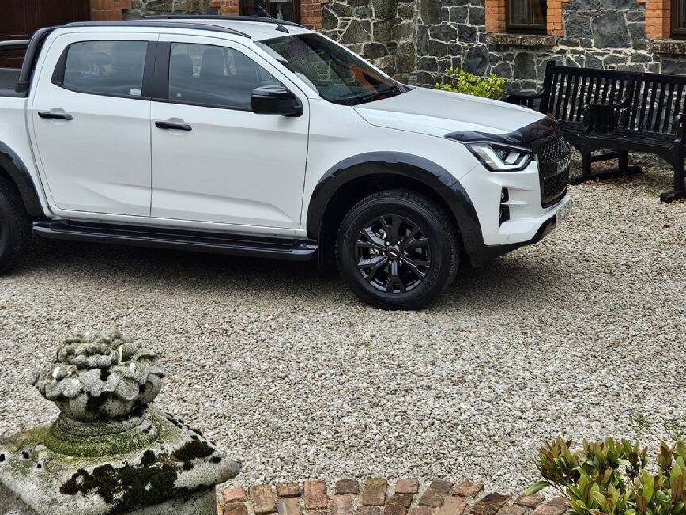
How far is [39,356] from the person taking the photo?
22.8 feet

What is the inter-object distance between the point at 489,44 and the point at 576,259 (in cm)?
559

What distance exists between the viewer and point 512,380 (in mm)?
6493

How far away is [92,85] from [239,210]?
1376mm

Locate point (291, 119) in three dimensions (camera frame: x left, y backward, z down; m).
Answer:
(0.33, -7.83, -0.88)

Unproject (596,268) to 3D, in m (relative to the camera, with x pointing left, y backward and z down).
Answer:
(-1.77, -8.75, 0.07)

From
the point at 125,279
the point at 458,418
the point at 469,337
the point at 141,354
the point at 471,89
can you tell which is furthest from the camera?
the point at 471,89

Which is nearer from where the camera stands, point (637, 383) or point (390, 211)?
point (637, 383)

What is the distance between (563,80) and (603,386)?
6.51m

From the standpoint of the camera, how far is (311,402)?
6186mm

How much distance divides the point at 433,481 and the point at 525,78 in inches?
367

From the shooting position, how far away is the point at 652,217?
1029cm

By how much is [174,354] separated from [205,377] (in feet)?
1.53

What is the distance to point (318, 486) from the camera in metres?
4.97

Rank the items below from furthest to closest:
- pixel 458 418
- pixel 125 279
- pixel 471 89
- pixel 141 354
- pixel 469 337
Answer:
pixel 471 89 → pixel 125 279 → pixel 469 337 → pixel 458 418 → pixel 141 354

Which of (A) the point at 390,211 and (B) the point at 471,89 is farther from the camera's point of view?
(B) the point at 471,89

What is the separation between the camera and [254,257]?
869 centimetres

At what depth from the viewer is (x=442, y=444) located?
5632 mm

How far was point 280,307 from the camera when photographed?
792 cm

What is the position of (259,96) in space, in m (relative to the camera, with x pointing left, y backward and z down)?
(0.53, -7.71, -1.01)

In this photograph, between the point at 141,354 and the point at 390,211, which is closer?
the point at 141,354

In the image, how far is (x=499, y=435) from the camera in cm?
574

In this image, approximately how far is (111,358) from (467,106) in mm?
5512
